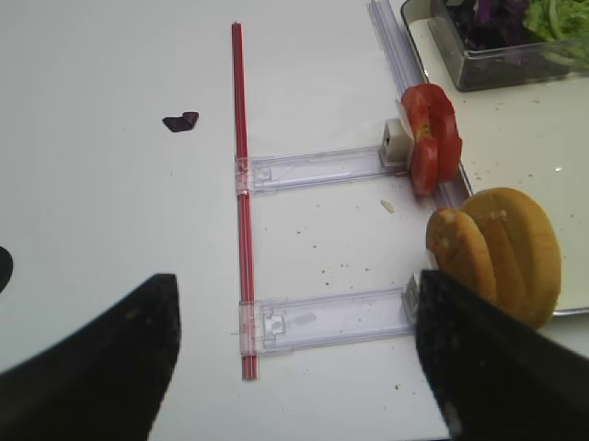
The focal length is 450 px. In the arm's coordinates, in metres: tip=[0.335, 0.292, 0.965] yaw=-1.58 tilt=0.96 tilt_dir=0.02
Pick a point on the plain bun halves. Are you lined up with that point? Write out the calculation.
Plain bun halves: pixel (497, 253)
Spot straight below the gripper: (307, 418)
Offset right in the picture ≈ 0.116 m
Offset up in the picture ≈ 0.079 m
Picture right, in the arm's axes = (cos(yaw), sin(yaw)) = (cos(-1.58), sin(-1.58)) = (-0.009, -1.000)
Picture up, in the arm's axes = (-sin(yaw), cos(yaw)) = (1.000, -0.009)
Move = offset right × picture right + offset up × picture up = 0.116 × (-0.009, -1.000) + 0.079 × (1.000, -0.009) = (0.078, -0.117) m
Goal = tip + move = (0.335, 0.292) + (0.078, -0.117) = (0.413, 0.175) m
Distance to move = √(0.078² + (-0.117)²) = 0.141 m
Lined up (within 0.02 m)? 0.141 ≥ 0.02, so no
